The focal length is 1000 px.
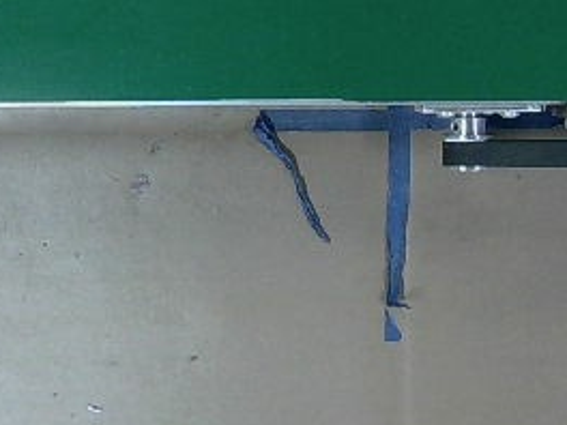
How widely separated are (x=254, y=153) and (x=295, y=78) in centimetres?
8.0

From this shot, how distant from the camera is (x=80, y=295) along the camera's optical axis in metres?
0.46

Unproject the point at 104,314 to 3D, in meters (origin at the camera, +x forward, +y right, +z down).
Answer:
(0.465, -0.083, 0.047)

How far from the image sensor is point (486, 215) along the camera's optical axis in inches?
17.77

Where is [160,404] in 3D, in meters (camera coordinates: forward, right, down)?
(0.468, -0.058, 0.090)

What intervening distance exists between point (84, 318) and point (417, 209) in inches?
6.37

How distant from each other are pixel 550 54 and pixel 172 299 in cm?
20.2

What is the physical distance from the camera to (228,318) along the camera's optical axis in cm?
46.2

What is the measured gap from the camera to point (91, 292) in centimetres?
46.4

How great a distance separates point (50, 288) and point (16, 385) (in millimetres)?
49

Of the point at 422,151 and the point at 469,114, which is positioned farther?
the point at 422,151

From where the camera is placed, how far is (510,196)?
0.45 meters

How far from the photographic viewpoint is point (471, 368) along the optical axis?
45.9cm

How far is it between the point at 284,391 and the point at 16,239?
14.3 cm

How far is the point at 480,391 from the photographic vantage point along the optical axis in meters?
0.46

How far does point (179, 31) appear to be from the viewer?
0.38 meters

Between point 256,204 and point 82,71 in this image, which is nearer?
point 82,71

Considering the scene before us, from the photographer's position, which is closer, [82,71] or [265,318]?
[82,71]

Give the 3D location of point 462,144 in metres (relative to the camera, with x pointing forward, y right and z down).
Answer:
(0.402, 0.072, -0.027)

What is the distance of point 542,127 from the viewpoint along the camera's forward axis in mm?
396

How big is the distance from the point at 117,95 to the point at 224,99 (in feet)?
0.14
